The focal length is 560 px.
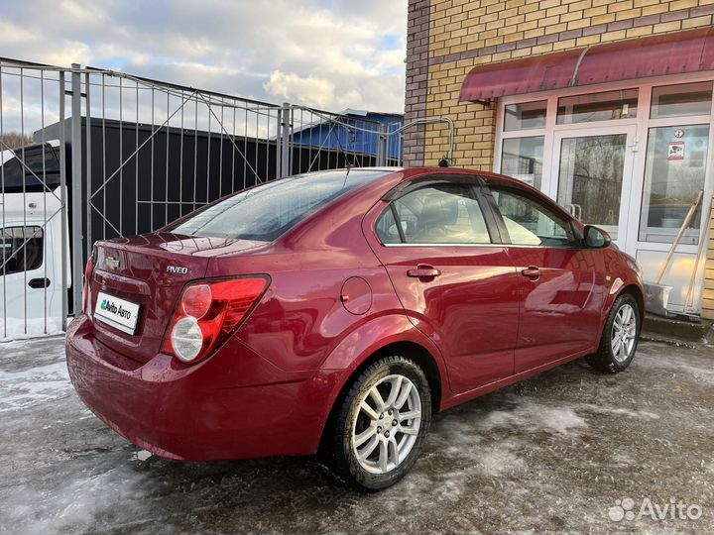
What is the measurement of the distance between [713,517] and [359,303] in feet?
5.79

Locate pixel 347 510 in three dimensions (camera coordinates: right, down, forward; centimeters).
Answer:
(-4, 105, 240)

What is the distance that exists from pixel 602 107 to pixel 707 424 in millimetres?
4172

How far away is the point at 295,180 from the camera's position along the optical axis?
3287mm

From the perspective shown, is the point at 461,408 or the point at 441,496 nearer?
the point at 441,496

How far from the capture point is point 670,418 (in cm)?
348

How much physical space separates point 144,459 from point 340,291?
1.44 meters

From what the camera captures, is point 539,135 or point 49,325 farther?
point 539,135

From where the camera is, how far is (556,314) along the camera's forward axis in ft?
11.5

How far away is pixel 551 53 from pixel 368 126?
8.92 meters

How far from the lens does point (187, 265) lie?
2.16 m

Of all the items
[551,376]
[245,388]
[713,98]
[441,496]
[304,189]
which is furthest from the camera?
[713,98]

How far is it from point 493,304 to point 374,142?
372 inches

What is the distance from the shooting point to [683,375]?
437 cm

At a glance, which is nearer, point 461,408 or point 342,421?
point 342,421

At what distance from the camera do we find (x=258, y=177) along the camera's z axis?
8.23 metres

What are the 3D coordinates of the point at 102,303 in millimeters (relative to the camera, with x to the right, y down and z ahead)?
(-1186, 169, 2592)

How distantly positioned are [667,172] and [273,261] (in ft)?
17.7

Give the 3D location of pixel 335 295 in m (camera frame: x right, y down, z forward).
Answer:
(-0.09, 0.12, 2.31)

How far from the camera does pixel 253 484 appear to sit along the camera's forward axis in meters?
2.62

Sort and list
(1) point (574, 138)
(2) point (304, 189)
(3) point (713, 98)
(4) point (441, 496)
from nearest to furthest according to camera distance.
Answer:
(4) point (441, 496)
(2) point (304, 189)
(3) point (713, 98)
(1) point (574, 138)

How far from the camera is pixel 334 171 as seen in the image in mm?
3262

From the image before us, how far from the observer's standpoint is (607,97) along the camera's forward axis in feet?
20.8
